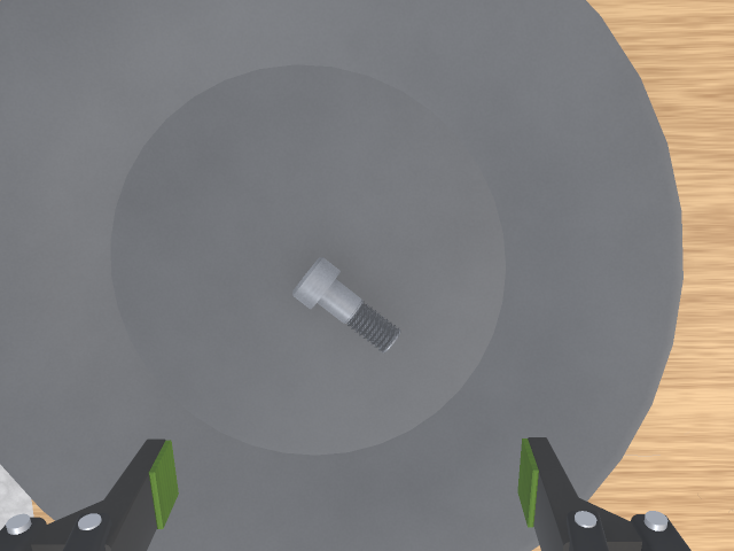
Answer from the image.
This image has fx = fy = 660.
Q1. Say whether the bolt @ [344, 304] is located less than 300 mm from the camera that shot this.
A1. Yes.

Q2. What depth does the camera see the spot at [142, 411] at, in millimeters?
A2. 229 mm.

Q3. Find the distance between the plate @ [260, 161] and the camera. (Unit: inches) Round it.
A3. 8 in.

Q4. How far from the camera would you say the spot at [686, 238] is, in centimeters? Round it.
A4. 21 cm.

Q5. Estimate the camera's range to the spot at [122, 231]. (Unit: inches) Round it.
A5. 9 in.

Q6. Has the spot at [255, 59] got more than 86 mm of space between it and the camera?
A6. Yes.

